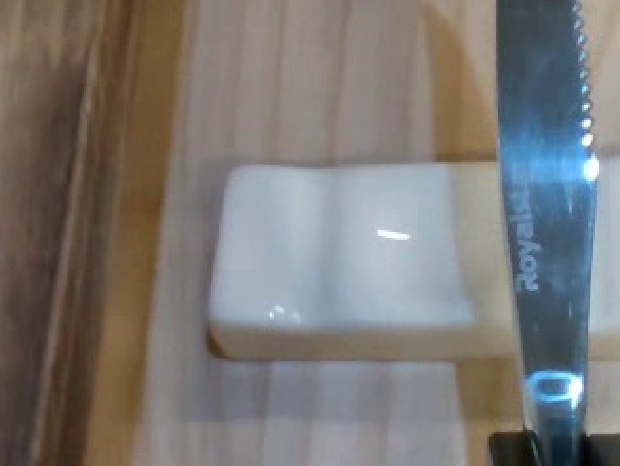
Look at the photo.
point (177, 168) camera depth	29.0 centimetres
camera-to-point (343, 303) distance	25.0 centimetres
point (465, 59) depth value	28.9 centimetres
